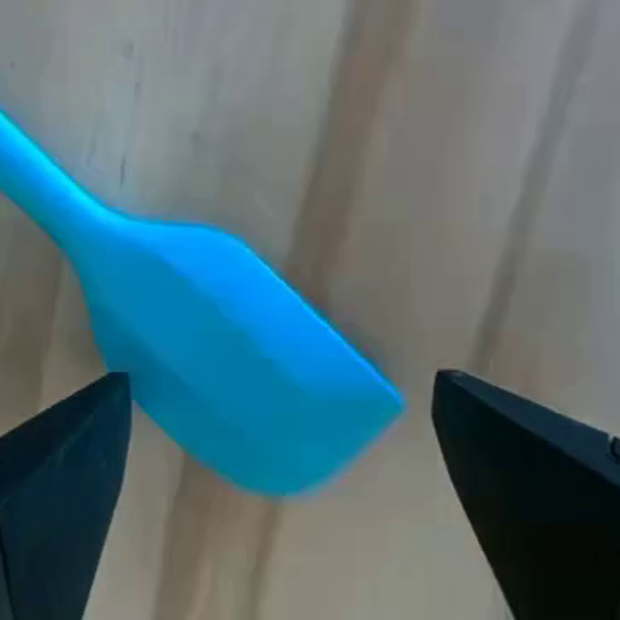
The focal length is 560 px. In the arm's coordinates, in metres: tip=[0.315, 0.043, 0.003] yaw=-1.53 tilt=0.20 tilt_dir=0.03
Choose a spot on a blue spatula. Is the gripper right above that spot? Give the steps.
Blue spatula: pixel (195, 328)
Going straight down, the gripper lands at: (295, 396)
Gap right in the image ≈ -0.020 m
Gap up in the image ≈ 0.014 m
Image right, in the arm's axes = (cos(yaw), sin(yaw)) = (cos(-1.53), sin(-1.53)) = (0.041, -0.999)
Image up, in the arm's axes = (-sin(yaw), cos(yaw)) = (0.999, 0.041)
Move = gap right × image right + gap up × image up = -0.020 × (0.041, -0.999) + 0.014 × (0.999, 0.041) = (0.013, 0.021) m
Target = tip + move = (0.315, 0.043) + (0.013, 0.021) = (0.328, 0.064) m
Distance to move = √(0.013² + 0.021²) = 0.025 m
Lined up (within 0.02 m)? 0.025 ≥ 0.02, so no
